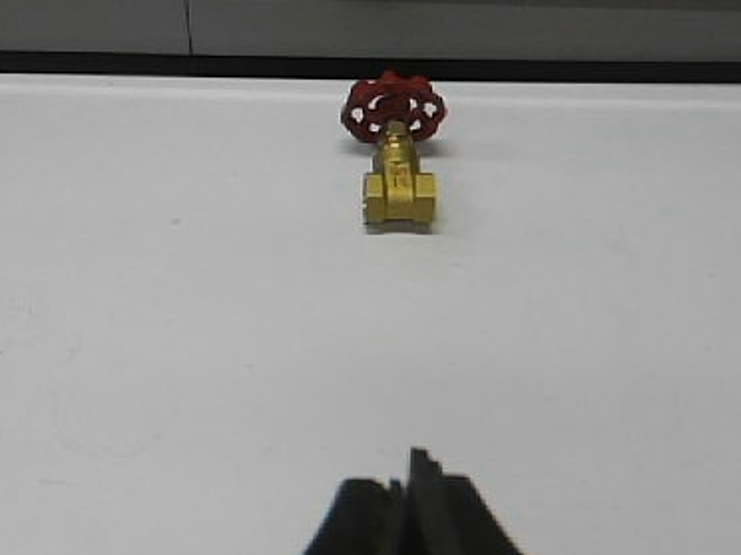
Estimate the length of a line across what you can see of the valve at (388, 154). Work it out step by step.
Real size ≈ 7.5 cm
Edge pixels: (380, 228), (397, 76)
Apparent size = √((397 - 380)² + (228 - 76)²) = 153 px
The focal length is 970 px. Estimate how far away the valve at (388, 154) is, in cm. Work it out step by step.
Depth = focal length × real size / apparent size = 970 × 7.5 / 153 = 47.5 cm
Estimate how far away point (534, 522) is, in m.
0.37
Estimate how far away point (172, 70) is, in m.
0.55
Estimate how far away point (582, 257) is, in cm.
46.8
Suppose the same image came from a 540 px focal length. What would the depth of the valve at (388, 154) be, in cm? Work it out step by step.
Depth = focal length × real size / apparent size = 540 × 7.5 / 153 = 26.5 cm
